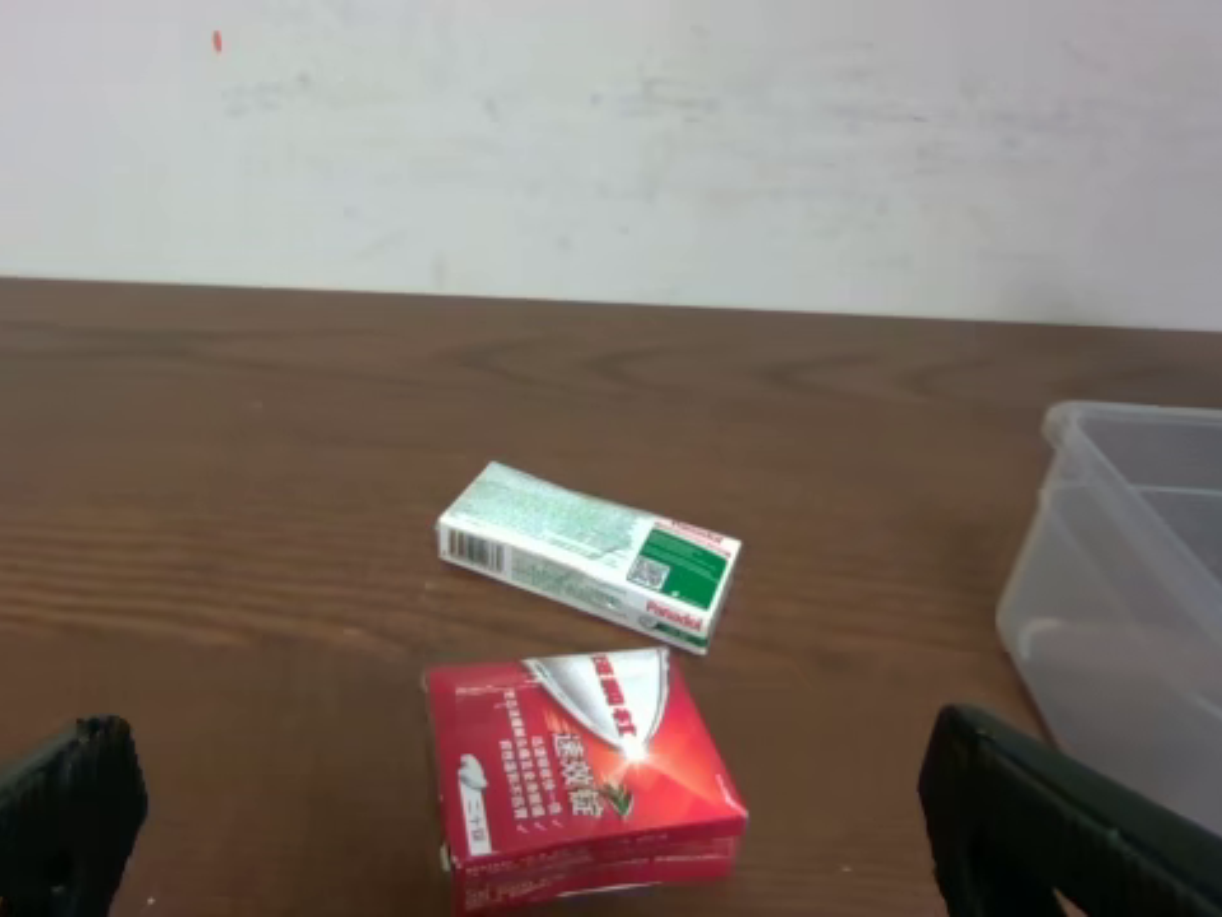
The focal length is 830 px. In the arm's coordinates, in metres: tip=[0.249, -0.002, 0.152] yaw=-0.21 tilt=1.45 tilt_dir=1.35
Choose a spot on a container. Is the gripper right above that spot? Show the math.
Container: at (1159, 610)
Spot straight below the gripper: below the image
Error right in the image ≈ 0.193 m
Error up in the image ≈ 0.113 m
Image right, in the arm's axes = (cos(yaw), sin(yaw)) = (cos(-0.21), sin(-0.21)) = (0.978, -0.208)
Image up, in the arm's axes = (-sin(yaw), cos(yaw)) = (0.208, 0.978)
Move = error right × image right + error up × image up = 0.193 × (0.978, -0.208) + 0.113 × (0.208, 0.978) = (0.212, 0.070) m
Goal = tip + move = (0.249, -0.002) + (0.212, 0.070) = (0.461, 0.068) m
Length of the move = √(0.212² + 0.070²) = 0.223 m
Lined up (within 0.02 m)? 0.223 ≥ 0.02, so no
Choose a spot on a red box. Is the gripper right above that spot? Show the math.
Red box: at (589, 798)
Spot straight below the gripper: below the image
Error right in the image ≈ 0.030 m
Error up in the image ≈ 0.082 m
Image right, in the arm's axes = (cos(yaw), sin(yaw)) = (cos(-0.21), sin(-0.21)) = (0.978, -0.208)
Image up, in the arm's axes = (-sin(yaw), cos(yaw)) = (0.208, 0.978)
Move = error right × image right + error up × image up = 0.030 × (0.978, -0.208) + 0.082 × (0.208, 0.978) = (0.046, 0.074) m
Goal = tip + move = (0.249, -0.002) + (0.046, 0.074) = (0.295, 0.072) m
Length of the move = √(0.046² + 0.074²) = 0.087 m
Lined up (within 0.02 m)? 0.087 ≥ 0.02, so no
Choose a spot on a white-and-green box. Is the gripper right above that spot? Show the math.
White-and-green box: at (612, 559)
Spot straight below the gripper: below the image
Error right in the image ≈ 0.049 m
Error up in the image ≈ 0.194 m
Image right, in the arm's axes = (cos(yaw), sin(yaw)) = (cos(-0.21), sin(-0.21)) = (0.978, -0.208)
Image up, in the arm's axes = (-sin(yaw), cos(yaw)) = (0.208, 0.978)
Move = error right × image right + error up × image up = 0.049 × (0.978, -0.208) + 0.194 × (0.208, 0.978) = (0.088, 0.180) m
Goal = tip + move = (0.249, -0.002) + (0.088, 0.180) = (0.337, 0.178) m
Length of the move = √(0.088² + 0.180²) = 0.200 m
Lined up (within 0.02 m)? 0.200 ≥ 0.02, so no
